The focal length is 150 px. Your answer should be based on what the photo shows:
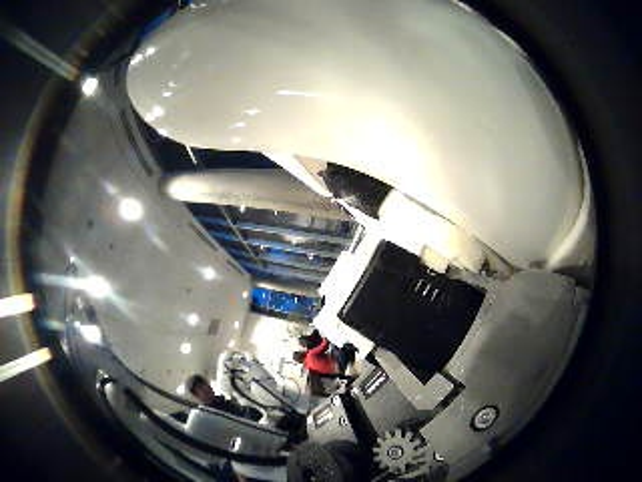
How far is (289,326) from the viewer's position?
5374mm

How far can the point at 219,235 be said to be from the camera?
3835 millimetres

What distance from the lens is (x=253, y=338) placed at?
16.287ft

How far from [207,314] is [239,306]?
181.6 cm

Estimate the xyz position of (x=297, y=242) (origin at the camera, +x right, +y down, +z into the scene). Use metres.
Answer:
(-0.656, 0.118, 4.226)

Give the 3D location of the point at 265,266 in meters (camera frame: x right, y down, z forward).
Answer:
(-2.088, 1.066, 5.470)

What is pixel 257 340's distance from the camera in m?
4.915

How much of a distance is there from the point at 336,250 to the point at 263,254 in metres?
2.519

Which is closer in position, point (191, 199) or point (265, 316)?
point (191, 199)

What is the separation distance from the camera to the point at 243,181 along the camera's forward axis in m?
1.731

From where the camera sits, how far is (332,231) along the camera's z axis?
3892 millimetres

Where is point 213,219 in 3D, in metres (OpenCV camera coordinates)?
(-2.787, -0.464, 3.407)

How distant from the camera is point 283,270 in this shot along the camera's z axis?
5.470m

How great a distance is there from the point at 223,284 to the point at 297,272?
2641mm

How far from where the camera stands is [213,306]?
3.857 metres

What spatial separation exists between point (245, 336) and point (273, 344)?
1226 mm

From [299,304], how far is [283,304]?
2.256ft

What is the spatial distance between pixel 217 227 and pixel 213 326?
10.278 ft

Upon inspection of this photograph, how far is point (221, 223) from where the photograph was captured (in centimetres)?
345.5

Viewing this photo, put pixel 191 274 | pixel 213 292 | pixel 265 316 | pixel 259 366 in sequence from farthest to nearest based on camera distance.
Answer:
pixel 265 316 → pixel 213 292 → pixel 191 274 → pixel 259 366

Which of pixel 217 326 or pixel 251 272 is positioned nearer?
pixel 217 326

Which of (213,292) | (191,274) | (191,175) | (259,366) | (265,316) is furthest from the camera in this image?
(265,316)

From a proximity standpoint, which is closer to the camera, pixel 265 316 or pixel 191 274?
pixel 191 274
